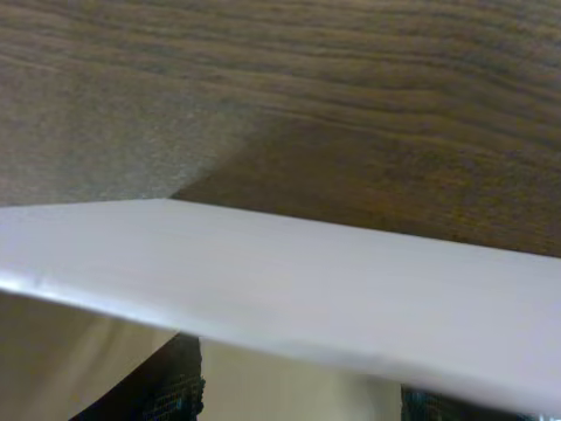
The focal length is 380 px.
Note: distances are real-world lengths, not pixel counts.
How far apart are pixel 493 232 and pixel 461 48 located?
62mm

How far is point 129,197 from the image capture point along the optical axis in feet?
0.523

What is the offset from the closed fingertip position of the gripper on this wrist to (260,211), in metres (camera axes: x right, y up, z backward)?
(-0.010, 0.034, -0.050)

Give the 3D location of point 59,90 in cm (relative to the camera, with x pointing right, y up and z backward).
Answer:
(-9.6, 5.2, -16.6)

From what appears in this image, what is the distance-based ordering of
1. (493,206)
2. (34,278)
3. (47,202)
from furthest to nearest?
1. (47,202)
2. (493,206)
3. (34,278)

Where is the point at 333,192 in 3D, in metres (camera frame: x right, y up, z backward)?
(0.019, 0.007, -0.137)

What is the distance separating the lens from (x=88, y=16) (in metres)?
0.160

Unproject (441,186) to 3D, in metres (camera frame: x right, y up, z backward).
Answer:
(0.055, 0.008, -0.127)

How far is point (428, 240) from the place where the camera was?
5.03 inches

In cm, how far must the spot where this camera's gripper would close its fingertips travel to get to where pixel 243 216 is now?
5.4

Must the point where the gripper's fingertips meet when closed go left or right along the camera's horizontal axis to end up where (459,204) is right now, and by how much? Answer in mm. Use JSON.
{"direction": "right", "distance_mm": 58}

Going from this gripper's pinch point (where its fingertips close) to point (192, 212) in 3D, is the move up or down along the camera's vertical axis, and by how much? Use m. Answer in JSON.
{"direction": "up", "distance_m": 0.034}

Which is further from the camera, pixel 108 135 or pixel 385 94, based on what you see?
pixel 108 135

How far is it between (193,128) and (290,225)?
0.188 ft

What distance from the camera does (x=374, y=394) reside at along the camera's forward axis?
138mm

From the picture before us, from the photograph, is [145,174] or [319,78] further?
[145,174]

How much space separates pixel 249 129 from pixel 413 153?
6.0cm

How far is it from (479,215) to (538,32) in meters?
0.060

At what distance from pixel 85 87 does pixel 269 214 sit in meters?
0.097

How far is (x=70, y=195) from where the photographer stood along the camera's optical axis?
0.167 meters

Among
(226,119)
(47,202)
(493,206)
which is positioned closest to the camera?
(493,206)

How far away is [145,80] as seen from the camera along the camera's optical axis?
0.155 m

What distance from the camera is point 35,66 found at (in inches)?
6.62

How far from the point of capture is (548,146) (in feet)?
0.387

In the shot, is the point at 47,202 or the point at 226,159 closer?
the point at 226,159

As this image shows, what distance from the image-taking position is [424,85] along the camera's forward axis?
0.414 ft

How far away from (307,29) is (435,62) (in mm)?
46
